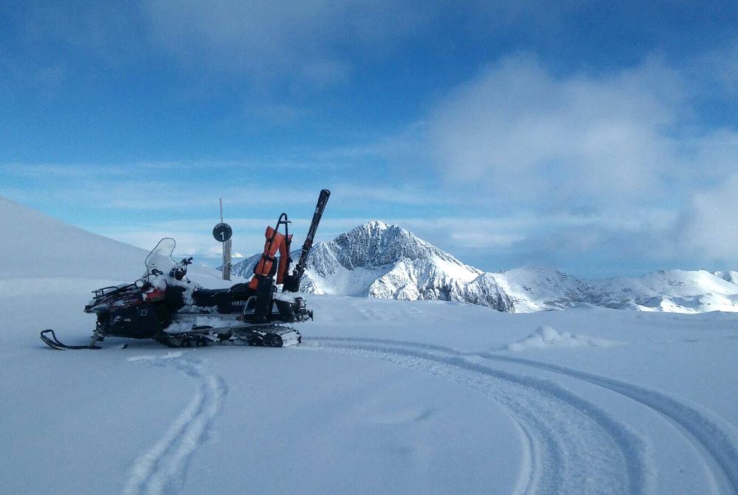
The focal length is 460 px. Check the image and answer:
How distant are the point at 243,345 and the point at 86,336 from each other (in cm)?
362

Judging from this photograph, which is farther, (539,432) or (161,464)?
(539,432)

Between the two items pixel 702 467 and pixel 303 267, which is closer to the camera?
pixel 702 467

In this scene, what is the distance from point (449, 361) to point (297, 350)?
10.1 ft

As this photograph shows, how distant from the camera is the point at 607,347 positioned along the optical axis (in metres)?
8.82

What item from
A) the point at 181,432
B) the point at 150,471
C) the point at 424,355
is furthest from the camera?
the point at 424,355

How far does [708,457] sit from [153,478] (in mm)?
4715

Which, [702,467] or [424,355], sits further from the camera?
[424,355]

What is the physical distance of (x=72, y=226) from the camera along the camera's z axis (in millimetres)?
22281

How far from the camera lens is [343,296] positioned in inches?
676

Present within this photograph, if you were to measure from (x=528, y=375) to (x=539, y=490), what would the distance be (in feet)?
10.7

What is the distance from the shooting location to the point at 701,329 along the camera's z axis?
11062mm

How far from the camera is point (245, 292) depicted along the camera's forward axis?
32.0 feet

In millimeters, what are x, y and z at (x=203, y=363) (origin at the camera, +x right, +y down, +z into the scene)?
(-2891, 2022, 8031)

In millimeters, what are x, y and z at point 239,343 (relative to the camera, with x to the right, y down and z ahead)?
(-2812, 2083, 9992)

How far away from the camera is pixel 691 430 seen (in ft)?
15.3

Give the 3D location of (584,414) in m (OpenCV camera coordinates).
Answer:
(2.45, 1.90, 5.23)

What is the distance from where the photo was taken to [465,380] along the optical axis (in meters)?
6.76

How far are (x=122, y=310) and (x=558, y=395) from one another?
323 inches

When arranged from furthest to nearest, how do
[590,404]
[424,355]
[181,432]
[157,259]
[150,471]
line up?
[157,259] → [424,355] → [590,404] → [181,432] → [150,471]

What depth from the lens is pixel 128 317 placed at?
9.34 m

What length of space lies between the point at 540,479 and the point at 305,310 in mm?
7191

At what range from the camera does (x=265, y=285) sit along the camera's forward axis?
31.3ft
